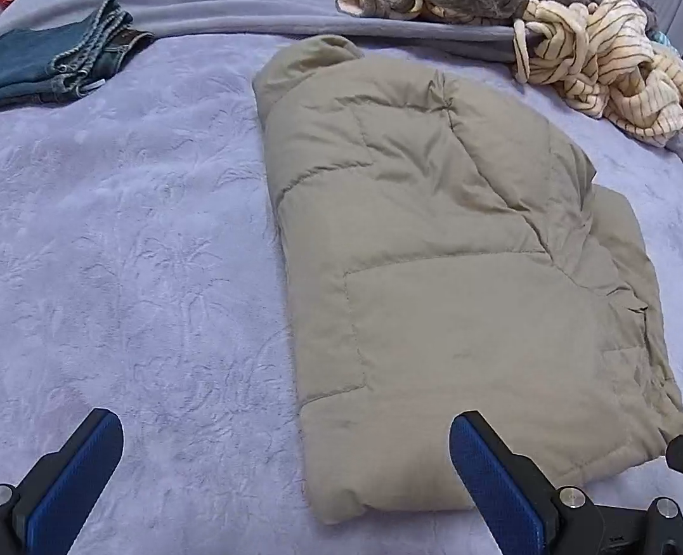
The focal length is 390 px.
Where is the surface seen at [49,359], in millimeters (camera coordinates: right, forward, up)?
(-210, 222, -59)

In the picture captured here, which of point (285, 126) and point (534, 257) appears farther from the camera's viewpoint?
point (285, 126)

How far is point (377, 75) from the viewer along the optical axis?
0.256 metres

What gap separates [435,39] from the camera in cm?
51.2

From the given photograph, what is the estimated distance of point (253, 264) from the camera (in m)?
0.292

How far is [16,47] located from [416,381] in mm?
759

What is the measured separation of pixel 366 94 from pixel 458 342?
0.174 meters

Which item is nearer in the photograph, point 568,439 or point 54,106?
point 568,439

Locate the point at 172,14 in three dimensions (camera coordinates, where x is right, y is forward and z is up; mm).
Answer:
(-254, 487, 436)

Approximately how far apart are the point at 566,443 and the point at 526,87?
57.0 cm

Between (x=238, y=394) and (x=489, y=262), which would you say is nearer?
(x=489, y=262)

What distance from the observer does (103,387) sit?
0.225 meters

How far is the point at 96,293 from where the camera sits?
0.824 feet

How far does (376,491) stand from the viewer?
6.35 inches

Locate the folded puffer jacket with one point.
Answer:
(458, 273)

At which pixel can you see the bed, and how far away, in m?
(58,279), 0.250 m

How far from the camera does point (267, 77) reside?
302 mm

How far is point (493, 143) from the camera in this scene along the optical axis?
240mm

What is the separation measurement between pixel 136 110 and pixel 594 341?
0.465 metres
